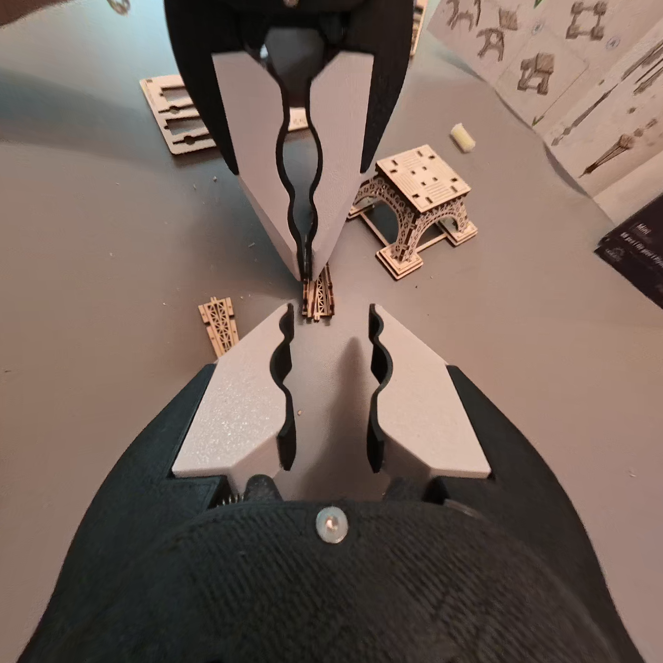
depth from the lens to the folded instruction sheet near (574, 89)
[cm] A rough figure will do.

25

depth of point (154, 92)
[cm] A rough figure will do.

22

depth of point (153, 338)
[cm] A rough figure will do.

16

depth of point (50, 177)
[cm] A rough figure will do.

19

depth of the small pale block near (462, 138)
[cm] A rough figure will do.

25

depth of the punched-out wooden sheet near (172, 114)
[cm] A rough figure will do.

22

